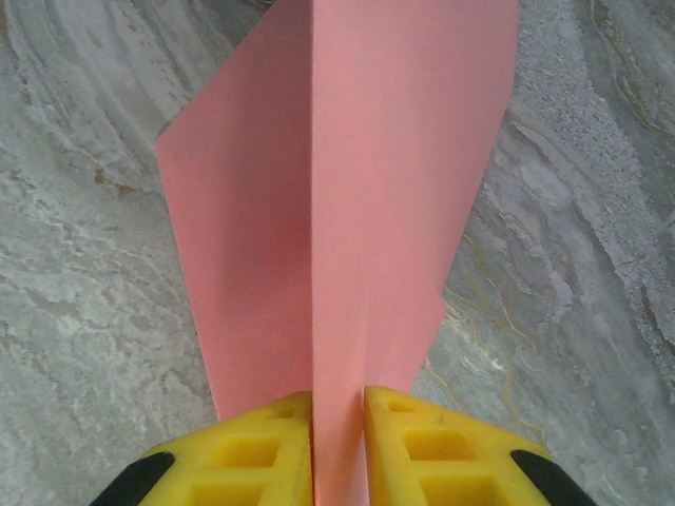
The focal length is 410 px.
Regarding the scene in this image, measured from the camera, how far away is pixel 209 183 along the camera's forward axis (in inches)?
4.70

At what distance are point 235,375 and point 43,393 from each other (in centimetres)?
4.4

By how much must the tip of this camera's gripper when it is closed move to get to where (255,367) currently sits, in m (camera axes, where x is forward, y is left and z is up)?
(0.014, 0.023, 0.006)

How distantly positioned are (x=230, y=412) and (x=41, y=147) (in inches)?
3.50

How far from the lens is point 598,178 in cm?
17.1

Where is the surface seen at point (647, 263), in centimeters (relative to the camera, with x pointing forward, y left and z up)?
(16.3, -12.3, -0.4)

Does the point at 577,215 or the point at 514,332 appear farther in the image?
the point at 577,215

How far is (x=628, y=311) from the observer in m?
0.152

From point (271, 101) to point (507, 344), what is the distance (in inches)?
4.31

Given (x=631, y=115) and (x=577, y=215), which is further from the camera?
(x=631, y=115)

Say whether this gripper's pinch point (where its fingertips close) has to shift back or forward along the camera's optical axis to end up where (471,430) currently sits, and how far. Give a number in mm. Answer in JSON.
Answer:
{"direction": "back", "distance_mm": 23}

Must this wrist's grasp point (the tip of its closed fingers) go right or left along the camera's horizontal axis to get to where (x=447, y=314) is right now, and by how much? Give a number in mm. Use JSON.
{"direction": "right", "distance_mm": 33}

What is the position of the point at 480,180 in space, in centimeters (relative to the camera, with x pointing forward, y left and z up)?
(15.4, -5.3, 2.7)

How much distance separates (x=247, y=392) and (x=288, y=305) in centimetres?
2.5

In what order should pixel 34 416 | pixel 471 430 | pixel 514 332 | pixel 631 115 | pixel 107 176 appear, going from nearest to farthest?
pixel 471 430, pixel 34 416, pixel 107 176, pixel 514 332, pixel 631 115

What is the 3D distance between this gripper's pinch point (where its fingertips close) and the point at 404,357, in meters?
0.032

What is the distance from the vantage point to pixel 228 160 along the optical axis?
12.3 cm

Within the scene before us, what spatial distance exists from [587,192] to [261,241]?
135 millimetres

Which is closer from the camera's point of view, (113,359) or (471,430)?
(471,430)

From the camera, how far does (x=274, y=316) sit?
0.112 metres

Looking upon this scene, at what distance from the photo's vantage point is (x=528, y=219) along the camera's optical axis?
0.153 metres

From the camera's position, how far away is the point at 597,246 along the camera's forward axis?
15.8cm

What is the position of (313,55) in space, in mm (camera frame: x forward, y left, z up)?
(136, 8, 66)

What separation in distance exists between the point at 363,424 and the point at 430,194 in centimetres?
8.1

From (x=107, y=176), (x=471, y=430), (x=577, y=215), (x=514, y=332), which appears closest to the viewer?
(x=471, y=430)

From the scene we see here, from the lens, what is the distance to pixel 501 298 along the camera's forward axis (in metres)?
0.138

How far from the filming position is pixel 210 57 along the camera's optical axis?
5.37 inches
